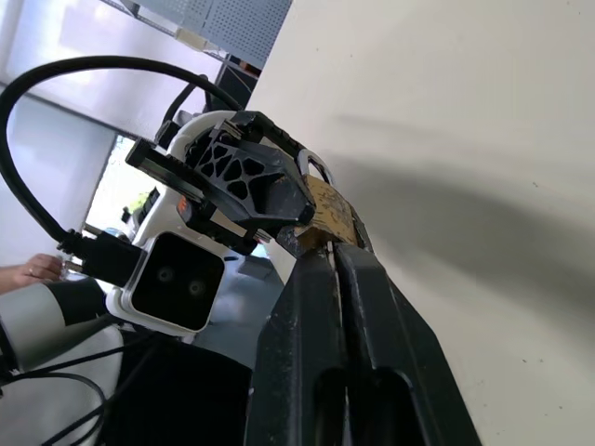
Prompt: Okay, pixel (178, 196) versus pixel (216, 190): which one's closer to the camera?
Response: Pixel (216, 190).

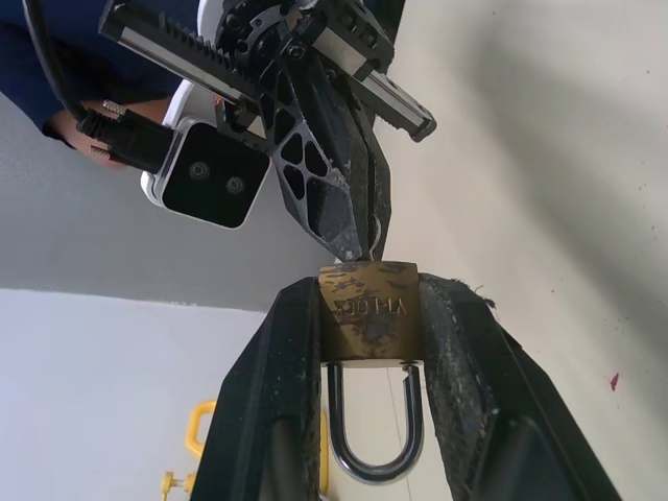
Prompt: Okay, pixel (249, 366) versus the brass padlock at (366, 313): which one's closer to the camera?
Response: Pixel (249, 366).

